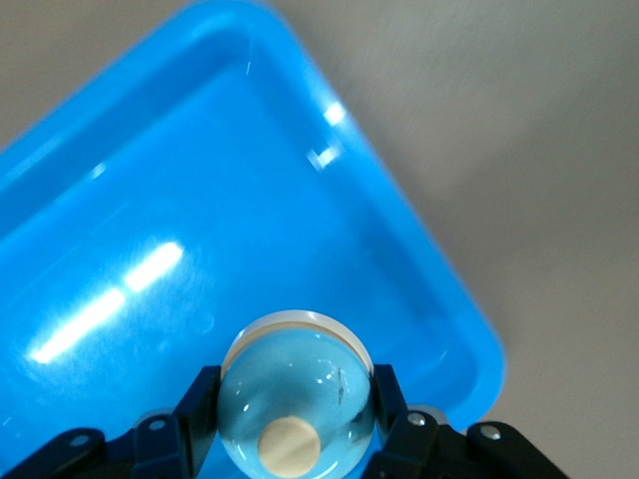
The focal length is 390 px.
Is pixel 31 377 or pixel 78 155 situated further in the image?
pixel 31 377

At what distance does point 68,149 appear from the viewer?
19.9 centimetres

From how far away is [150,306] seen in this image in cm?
23.6

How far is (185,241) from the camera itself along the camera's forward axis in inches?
9.08

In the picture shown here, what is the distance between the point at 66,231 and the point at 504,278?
0.875 feet

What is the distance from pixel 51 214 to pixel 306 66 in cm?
17.1

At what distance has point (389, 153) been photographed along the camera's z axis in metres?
0.23

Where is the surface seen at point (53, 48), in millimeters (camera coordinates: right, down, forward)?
(-152, -109, 217)

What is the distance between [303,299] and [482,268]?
0.367 ft

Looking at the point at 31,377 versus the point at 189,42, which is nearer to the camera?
the point at 189,42

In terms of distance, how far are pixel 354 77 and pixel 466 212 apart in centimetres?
10.3

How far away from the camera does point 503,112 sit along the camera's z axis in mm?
224

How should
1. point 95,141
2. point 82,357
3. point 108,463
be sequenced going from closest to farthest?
point 108,463
point 95,141
point 82,357

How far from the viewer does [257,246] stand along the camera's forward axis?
232 millimetres

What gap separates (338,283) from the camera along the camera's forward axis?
0.23 meters

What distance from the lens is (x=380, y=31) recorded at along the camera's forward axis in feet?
0.71

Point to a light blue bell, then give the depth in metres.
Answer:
[301,383], 0.129 metres

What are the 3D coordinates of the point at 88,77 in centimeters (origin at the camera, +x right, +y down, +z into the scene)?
(-13.4, -9.4, 21.9)
